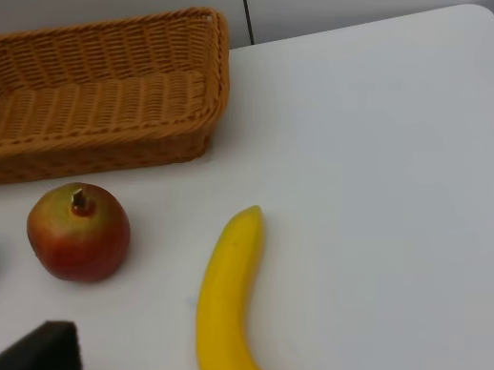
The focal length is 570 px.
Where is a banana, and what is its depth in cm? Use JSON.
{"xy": [229, 331], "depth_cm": 38.7}
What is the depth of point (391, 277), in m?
0.428
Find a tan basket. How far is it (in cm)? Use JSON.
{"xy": [101, 93], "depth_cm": 62.4}
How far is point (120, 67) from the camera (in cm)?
63.1
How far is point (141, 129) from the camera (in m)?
0.481
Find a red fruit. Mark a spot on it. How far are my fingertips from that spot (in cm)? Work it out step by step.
Where the fingertips would meet: pixel (301, 348), depth ≈ 12.0 cm
Red fruit: pixel (77, 233), depth ≈ 41.1 cm
Ahead = object depth - fingertip depth = 41.1 - 12.0 = 29.1 cm
Right of the fingertips ≈ -14.8 cm
Down from the fingertips ≈ -0.8 cm
Straight-line distance = sqrt(ahead^2 + right^2 + down^2) = sqrt(29.1^2 + (-14.8)^2 + (-0.8)^2) = 32.7 cm
